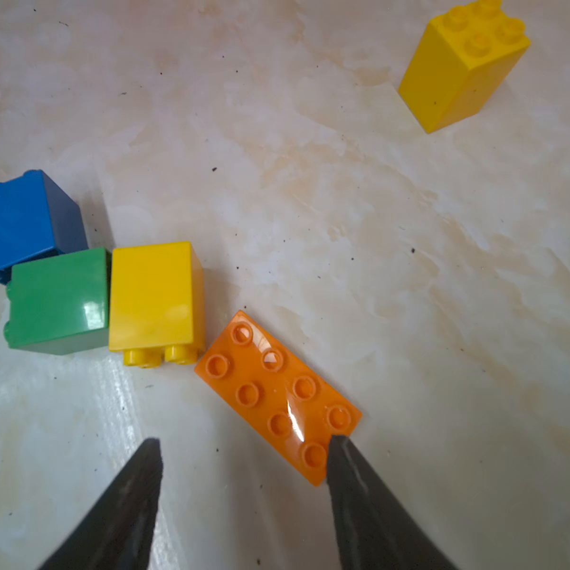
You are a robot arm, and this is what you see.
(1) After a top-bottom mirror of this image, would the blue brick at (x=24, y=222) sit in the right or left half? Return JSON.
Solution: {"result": "left"}
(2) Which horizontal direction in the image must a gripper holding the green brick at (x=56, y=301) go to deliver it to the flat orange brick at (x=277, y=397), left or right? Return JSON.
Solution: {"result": "right"}
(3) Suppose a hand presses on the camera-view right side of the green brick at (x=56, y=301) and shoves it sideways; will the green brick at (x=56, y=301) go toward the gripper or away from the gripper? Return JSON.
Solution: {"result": "away from the gripper"}
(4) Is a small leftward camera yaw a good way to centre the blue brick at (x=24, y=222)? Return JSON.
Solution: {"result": "yes"}
